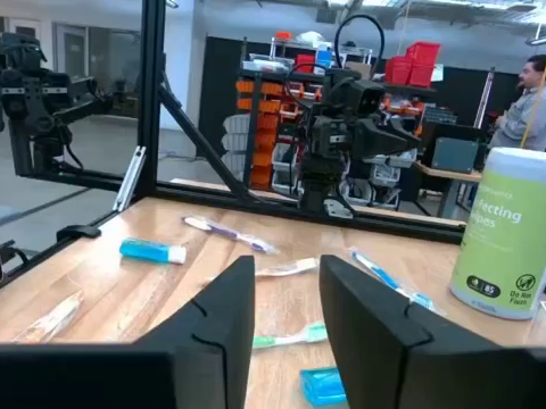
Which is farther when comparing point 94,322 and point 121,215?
point 121,215

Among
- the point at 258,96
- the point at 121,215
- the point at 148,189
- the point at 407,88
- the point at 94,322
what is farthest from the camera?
the point at 258,96

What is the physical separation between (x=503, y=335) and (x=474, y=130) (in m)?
2.172

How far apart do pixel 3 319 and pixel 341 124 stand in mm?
495

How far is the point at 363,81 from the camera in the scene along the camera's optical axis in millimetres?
608

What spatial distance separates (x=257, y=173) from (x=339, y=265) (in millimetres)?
2846

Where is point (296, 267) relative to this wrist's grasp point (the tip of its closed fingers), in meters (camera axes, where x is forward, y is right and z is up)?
(0.441, 0.029, -0.074)

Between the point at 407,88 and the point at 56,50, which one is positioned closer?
the point at 407,88

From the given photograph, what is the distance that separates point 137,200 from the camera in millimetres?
759

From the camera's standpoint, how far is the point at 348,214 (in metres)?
0.774

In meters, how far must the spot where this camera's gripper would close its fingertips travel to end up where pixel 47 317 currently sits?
0.346

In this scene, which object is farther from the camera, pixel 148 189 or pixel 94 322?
pixel 148 189

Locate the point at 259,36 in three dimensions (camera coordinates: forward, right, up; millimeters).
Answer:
(4879, -179, 2217)

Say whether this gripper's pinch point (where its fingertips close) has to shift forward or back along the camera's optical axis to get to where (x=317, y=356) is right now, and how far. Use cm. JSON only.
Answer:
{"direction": "forward", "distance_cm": 26.2}

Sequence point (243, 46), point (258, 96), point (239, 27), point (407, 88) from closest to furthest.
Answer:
1. point (407, 88)
2. point (258, 96)
3. point (243, 46)
4. point (239, 27)

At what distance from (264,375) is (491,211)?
1.165 feet

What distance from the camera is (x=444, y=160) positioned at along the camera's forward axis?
2.314 m

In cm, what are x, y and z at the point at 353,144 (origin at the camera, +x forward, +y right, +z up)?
(57.5, 12.2, 9.1)

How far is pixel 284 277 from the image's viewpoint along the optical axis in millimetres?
521

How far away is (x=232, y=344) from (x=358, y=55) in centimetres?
503.2

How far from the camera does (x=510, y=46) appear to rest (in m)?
4.661

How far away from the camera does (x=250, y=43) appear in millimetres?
4759

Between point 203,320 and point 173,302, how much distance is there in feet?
1.251

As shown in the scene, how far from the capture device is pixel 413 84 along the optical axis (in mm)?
2277

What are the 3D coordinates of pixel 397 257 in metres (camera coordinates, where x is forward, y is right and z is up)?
(0.651, 0.214, -0.092)

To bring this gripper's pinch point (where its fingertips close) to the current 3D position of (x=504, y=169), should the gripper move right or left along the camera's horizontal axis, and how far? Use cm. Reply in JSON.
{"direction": "right", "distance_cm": 28.1}

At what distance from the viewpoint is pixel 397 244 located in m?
0.714
